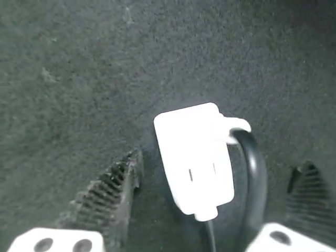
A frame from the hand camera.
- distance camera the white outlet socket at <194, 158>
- Somewhere near 12.9 cm.
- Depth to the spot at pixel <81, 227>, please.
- About 8.1 cm from the camera.
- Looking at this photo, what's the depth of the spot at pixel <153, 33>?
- Approximately 13.9 cm.
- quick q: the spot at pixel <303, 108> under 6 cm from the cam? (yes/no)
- No.
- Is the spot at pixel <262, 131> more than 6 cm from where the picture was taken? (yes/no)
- Yes.
